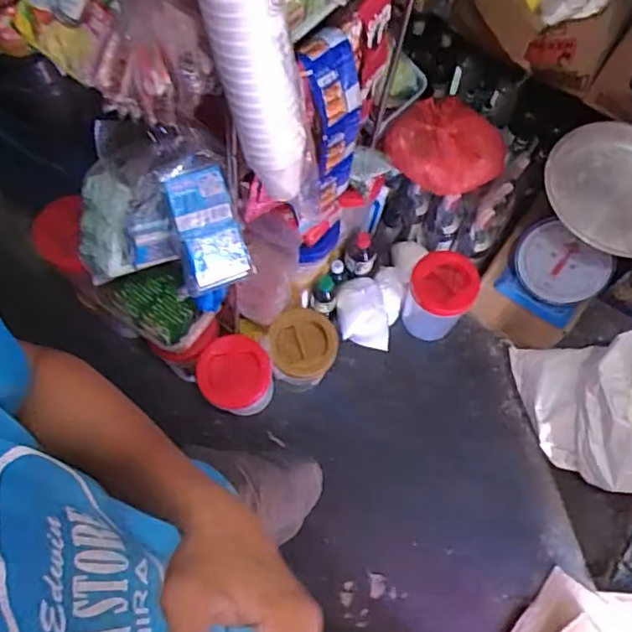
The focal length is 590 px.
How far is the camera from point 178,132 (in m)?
0.899

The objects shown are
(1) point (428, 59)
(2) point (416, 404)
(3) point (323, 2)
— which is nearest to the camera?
(3) point (323, 2)

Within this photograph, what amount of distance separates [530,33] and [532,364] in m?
0.758

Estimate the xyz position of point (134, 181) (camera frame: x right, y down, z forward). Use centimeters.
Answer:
(-28.6, -21.2, 93.3)

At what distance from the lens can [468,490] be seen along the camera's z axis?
1419 mm

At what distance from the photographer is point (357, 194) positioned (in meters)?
1.264

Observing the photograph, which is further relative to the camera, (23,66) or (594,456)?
(594,456)

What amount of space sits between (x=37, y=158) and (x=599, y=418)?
1258 millimetres

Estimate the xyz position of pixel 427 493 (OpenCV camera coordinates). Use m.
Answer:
(0.267, 0.427, 1.424)

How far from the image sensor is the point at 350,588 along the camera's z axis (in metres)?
1.357

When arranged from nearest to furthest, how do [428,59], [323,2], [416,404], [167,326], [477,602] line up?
[323,2] → [167,326] → [477,602] → [416,404] → [428,59]

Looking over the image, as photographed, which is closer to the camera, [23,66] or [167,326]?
[23,66]

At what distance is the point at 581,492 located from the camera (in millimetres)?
1426

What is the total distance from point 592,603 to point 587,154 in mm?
994

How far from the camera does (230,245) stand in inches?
37.69

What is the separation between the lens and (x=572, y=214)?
1195 mm

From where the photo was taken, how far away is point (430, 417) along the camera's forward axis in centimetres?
147.8

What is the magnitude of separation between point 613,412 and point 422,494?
1.541ft

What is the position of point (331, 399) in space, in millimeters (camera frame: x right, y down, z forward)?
(39, 211, 1499)

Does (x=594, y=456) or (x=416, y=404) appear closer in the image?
(x=594, y=456)

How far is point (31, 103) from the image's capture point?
93.0 centimetres

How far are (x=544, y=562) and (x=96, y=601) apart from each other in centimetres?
128.5

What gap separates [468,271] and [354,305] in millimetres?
300
